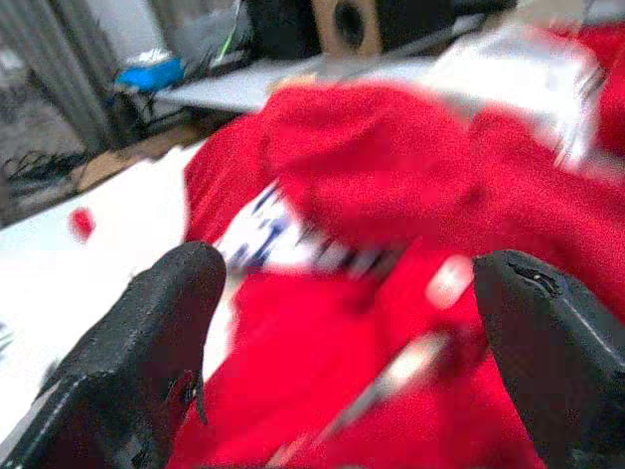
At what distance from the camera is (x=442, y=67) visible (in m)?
0.35

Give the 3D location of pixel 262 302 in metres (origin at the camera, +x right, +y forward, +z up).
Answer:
(-0.024, 0.198, -0.034)

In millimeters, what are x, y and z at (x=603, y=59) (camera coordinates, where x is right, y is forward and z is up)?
(212, 293, 128)

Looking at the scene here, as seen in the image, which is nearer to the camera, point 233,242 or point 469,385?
point 469,385

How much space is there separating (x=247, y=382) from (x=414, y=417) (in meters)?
0.07

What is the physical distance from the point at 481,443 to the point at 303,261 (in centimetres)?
12.0

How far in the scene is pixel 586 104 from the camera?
27.0 centimetres

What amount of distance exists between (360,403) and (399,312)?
3.4cm

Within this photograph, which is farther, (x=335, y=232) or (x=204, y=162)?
(x=204, y=162)

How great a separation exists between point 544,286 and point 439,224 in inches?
3.20

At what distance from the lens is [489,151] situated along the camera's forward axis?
0.23 meters

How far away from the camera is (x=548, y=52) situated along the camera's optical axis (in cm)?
32.2

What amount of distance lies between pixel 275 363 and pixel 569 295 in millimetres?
109

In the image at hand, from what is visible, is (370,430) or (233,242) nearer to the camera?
(370,430)

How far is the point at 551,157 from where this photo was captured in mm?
213

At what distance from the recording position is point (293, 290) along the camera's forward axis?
7.76 inches

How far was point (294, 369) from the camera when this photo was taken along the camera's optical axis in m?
0.15

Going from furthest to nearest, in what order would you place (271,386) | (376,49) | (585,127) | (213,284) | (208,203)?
(376,49)
(208,203)
(585,127)
(271,386)
(213,284)

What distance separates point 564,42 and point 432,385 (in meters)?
0.34

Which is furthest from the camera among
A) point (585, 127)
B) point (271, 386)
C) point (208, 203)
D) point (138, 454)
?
point (208, 203)

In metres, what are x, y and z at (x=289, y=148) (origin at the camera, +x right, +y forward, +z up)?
(-0.016, 0.283, 0.059)

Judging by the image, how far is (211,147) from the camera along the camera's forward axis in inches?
14.89

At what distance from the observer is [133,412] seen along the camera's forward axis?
0.06 meters
